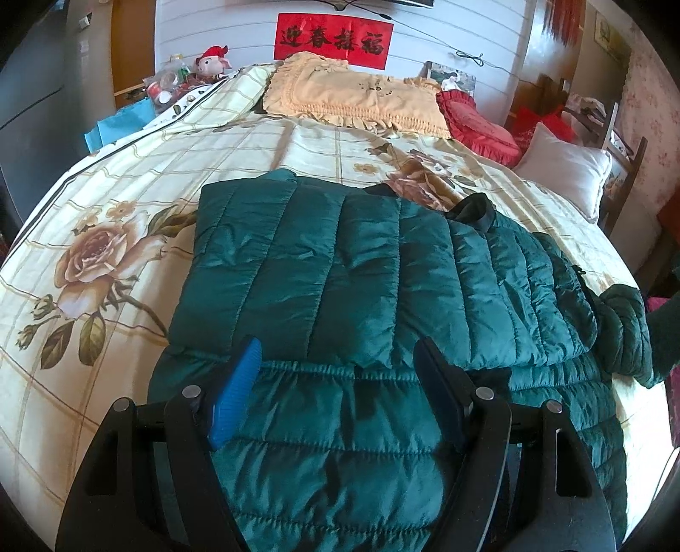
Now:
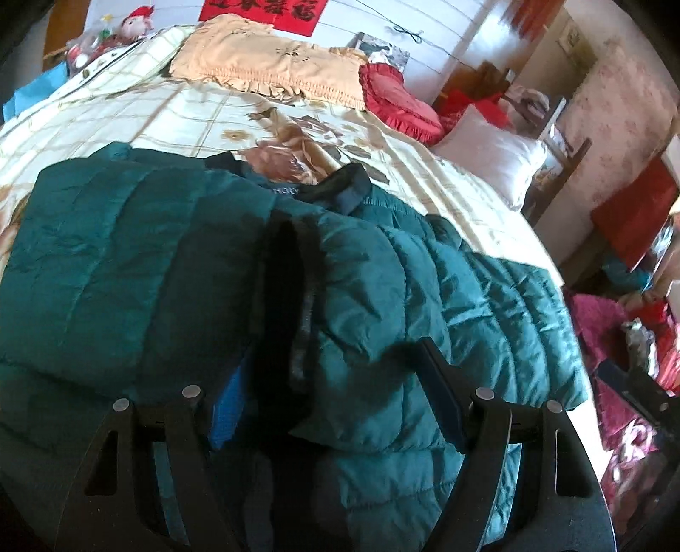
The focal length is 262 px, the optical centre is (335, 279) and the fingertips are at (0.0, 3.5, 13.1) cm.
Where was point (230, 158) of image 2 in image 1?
[389, 189]
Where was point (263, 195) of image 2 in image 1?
[440, 218]
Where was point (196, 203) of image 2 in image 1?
[399, 223]
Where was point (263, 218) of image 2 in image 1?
[447, 234]
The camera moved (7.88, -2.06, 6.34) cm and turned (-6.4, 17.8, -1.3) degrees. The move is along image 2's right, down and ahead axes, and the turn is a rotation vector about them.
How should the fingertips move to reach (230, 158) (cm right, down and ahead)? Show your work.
In image 1: (389, 189)
Lens distortion: too large to triangulate
Estimated depth ~ 22.3 cm
Right of the camera ~ -10.3 cm
Down from the camera ~ -11.9 cm
Offset = (right, down, depth) - fingertips = (-10.3, -11.9, 22.3) - (0.0, 3.5, 13.1) = (-10.3, -15.4, 9.2) cm
Would the fingertips close on that exact spot? no
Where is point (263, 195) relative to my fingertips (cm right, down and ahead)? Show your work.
In image 1: (440, 218)
Lens distortion: too large to triangulate
Estimated depth ~ 17.3 cm
Right of the camera ~ -5.1 cm
Down from the camera ~ -5.9 cm
Offset = (right, down, depth) - fingertips = (-5.1, -5.9, 17.3) - (0.0, 3.5, 13.1) = (-5.1, -9.4, 4.2) cm
Would the fingertips close on that exact spot? no
